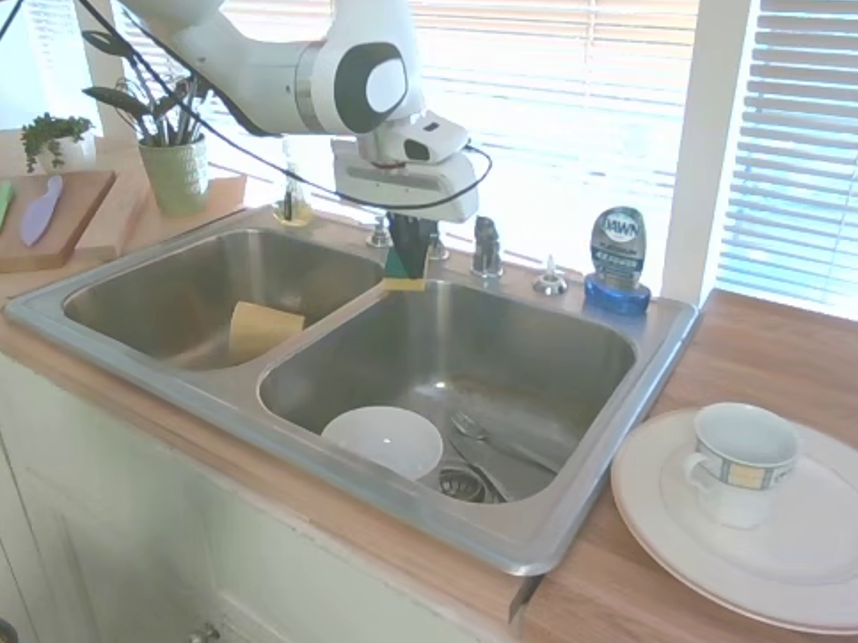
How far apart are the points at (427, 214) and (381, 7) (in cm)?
22.8
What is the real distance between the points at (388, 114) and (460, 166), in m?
0.11
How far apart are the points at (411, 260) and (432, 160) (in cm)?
16.7
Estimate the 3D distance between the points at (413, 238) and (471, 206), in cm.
10.0
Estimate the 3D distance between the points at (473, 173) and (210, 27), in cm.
30.9
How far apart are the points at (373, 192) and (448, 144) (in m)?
0.13
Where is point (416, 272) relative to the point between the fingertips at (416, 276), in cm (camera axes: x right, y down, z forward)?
0.0, -0.5, -1.7
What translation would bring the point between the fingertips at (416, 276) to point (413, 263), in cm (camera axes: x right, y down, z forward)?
-0.5, -1.6, -2.5
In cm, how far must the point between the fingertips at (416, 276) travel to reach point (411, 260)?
3.4
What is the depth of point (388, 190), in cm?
82.3
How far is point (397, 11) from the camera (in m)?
0.71
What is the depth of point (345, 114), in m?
0.66
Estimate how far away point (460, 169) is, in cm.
75.9
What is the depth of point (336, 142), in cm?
86.2
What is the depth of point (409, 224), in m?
0.84
